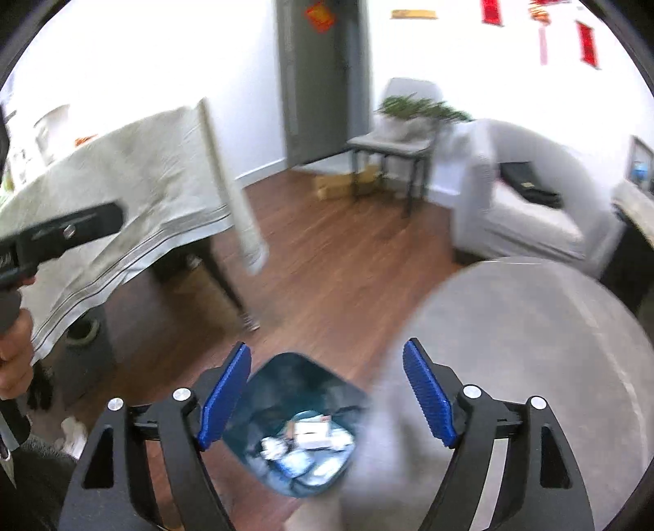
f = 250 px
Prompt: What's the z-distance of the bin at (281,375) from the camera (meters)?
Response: 0.476 m

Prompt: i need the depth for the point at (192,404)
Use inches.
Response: 2.7 in

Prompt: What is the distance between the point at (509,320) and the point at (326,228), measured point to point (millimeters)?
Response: 1174 mm

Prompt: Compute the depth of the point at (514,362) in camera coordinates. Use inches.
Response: 6.3 in

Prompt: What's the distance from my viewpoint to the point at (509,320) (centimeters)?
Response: 19.1 cm

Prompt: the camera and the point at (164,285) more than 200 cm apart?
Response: no

